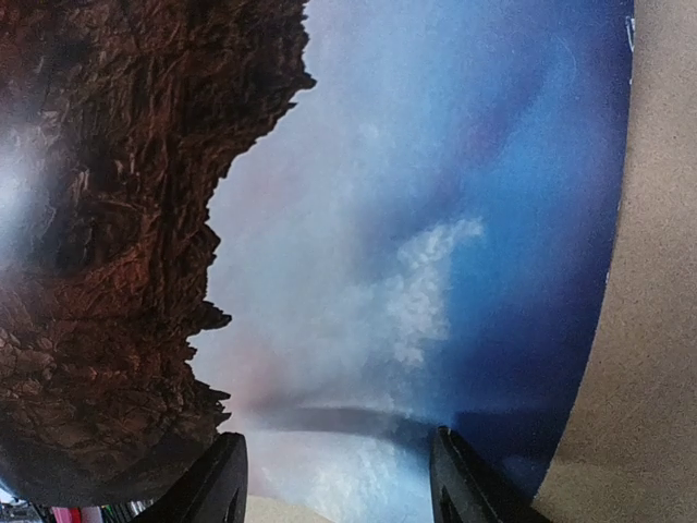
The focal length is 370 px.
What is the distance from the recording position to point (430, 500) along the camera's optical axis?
94mm

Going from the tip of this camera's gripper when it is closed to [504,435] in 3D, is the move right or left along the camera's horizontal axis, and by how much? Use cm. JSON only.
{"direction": "right", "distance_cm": 4.3}

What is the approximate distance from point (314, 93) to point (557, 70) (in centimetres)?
9.6

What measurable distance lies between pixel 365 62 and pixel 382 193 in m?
0.055

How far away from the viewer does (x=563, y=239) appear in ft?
0.265

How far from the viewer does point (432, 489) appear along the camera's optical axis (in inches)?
3.66

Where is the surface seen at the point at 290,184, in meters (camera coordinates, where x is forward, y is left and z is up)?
(0.148, 0.020, 0.031)

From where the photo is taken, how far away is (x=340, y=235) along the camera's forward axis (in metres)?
0.127

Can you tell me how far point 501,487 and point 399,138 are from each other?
0.103 meters

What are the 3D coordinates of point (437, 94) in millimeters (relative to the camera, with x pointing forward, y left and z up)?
(107, -31, 53)

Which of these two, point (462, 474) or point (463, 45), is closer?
point (462, 474)

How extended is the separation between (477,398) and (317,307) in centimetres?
6.4

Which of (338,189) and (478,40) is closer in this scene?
(478,40)

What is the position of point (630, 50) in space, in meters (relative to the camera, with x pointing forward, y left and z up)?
(0.068, -0.079, 0.057)

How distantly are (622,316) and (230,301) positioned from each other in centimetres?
15.2

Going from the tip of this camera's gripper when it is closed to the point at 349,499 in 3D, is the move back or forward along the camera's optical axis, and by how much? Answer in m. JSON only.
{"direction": "forward", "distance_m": 0.020}

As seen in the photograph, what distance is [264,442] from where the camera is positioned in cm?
14.4

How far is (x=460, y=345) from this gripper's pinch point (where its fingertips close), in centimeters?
4.4

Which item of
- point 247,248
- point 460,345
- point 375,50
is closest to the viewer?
point 460,345

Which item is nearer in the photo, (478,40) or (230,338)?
(478,40)

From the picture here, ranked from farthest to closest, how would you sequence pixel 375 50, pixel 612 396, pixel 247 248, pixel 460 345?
pixel 247 248 > pixel 375 50 > pixel 460 345 > pixel 612 396

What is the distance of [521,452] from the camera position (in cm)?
8.1

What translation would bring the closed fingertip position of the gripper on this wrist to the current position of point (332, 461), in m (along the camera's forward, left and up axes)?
(0.026, 0.003, -0.019)

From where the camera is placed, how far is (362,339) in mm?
118

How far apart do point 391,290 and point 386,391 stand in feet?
0.103

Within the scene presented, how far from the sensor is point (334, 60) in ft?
0.457

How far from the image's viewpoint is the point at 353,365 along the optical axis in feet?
0.390
